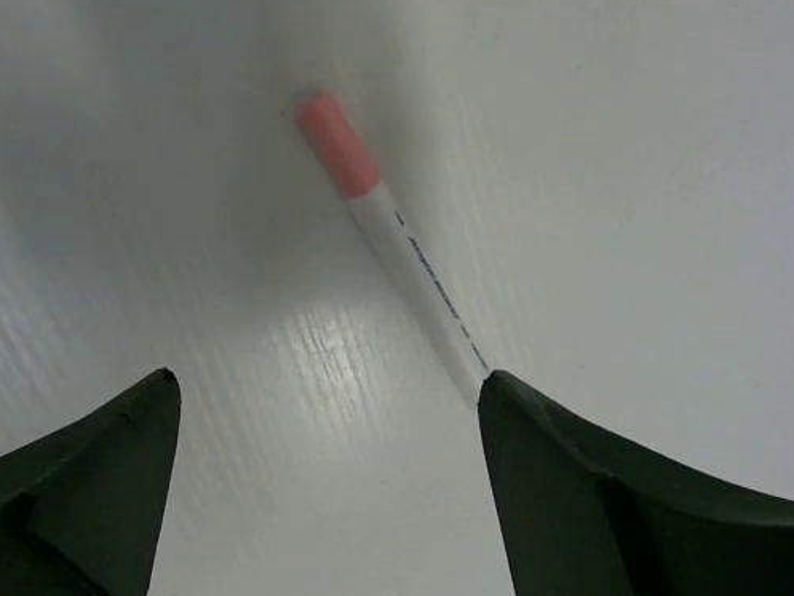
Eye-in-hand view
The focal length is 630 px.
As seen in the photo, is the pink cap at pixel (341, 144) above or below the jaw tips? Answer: above
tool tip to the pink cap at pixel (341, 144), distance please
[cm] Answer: 8 cm
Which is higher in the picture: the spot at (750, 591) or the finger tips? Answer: the finger tips
